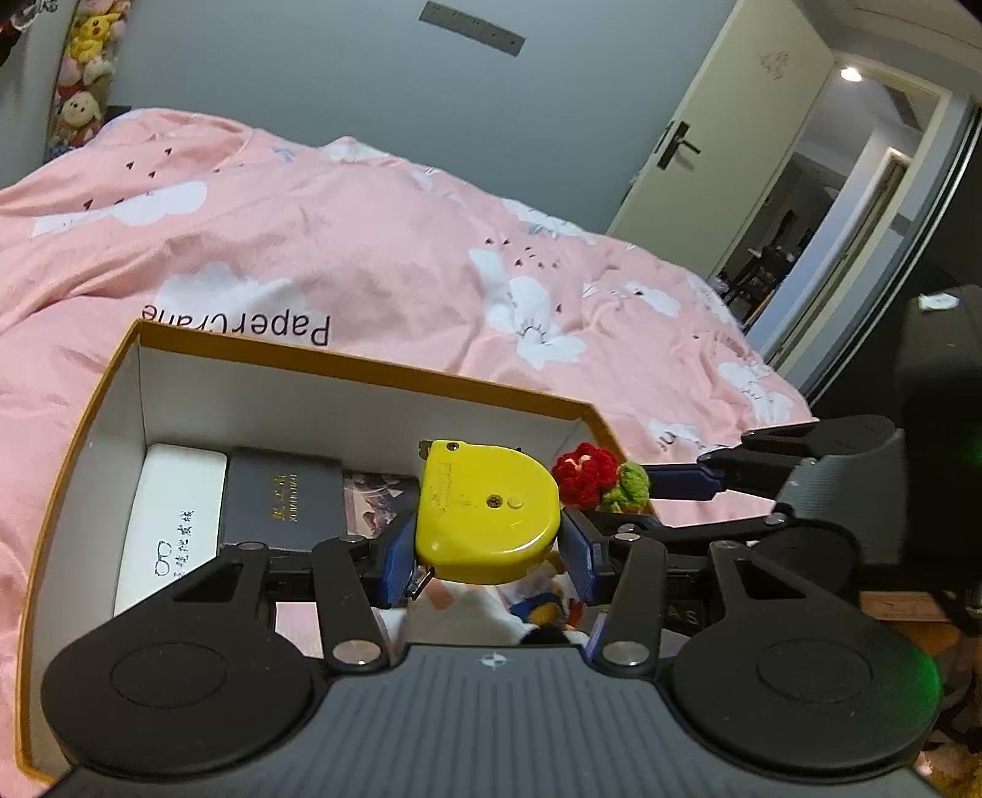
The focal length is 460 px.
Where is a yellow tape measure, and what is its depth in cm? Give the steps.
Position in the image: (484, 512)
Opposite edges: (417, 510), (559, 518)
Size in pixels = sqrt((559 - 417)^2 + (518 - 510)^2) = 142 px
Actual size: about 4.5 cm
Distance from the camera = focal length * actual size / size in pixels = 460 * 4.5 / 142 = 14.6 cm
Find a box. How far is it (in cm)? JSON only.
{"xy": [367, 368], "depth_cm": 24.4}
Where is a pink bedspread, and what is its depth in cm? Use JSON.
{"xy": [367, 233], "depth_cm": 38.7}
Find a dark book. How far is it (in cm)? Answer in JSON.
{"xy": [280, 498], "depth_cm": 24.0}
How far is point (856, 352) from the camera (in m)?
1.536
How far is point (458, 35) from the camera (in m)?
1.312
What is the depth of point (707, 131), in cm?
173.2
